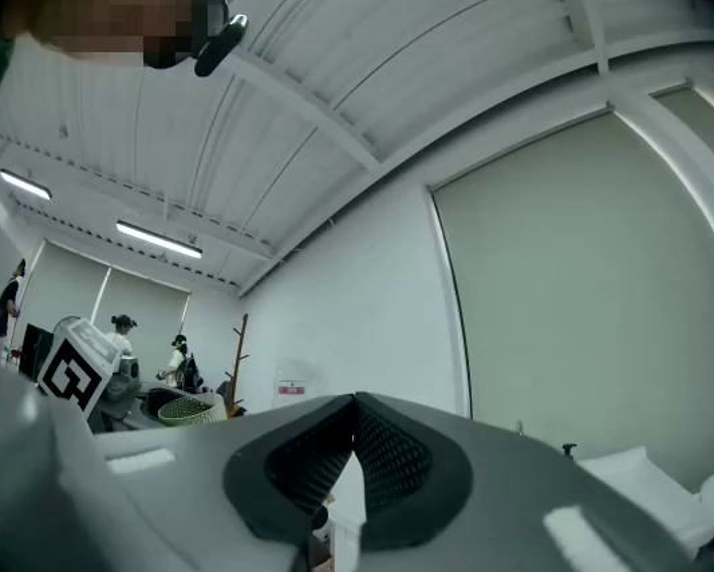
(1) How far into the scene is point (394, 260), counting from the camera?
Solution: That's 57 in.
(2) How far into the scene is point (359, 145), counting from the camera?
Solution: That's 55 in.
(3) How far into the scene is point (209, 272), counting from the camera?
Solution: That's 155 in.
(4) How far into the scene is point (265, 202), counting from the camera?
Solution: That's 89 in.
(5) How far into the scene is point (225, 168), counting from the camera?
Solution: That's 69 in.
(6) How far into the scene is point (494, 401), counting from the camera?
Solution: That's 31 in.
